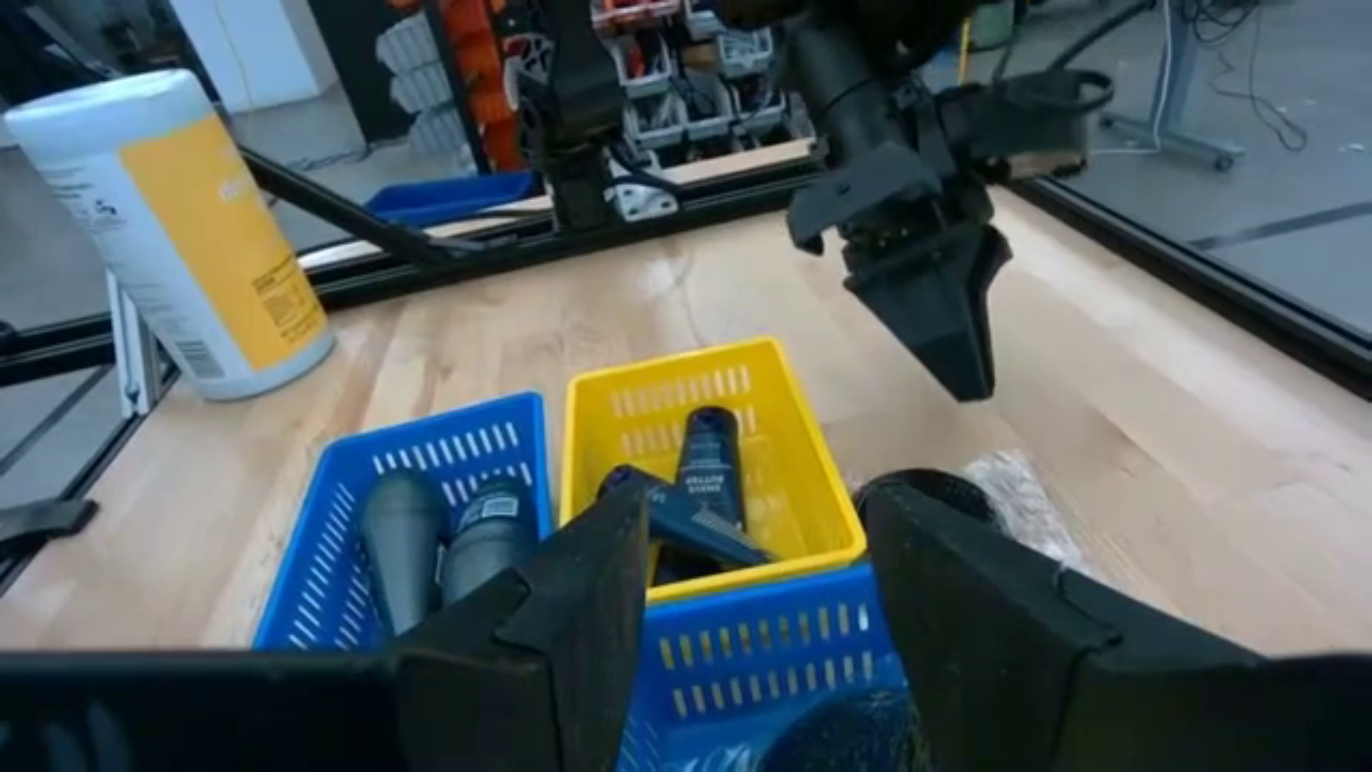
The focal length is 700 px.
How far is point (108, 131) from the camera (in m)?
0.411
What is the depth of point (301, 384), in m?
0.524
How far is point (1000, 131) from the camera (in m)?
0.309
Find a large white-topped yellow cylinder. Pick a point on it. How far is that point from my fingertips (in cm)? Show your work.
Where the fingertips would meet: at (757, 509), depth ≈ 10.9 cm
Large white-topped yellow cylinder: at (172, 228), depth ≈ 44.5 cm
Ahead = object depth - fingertip depth = 44.5 - 10.9 = 33.6 cm
Right of the fingertips ≈ -34.5 cm
Down from the fingertips ≈ -12.4 cm
Straight-line distance = √(ahead² + right² + down²) = √(33.6² + (-34.5)² + (-12.4)²) = 49.7 cm
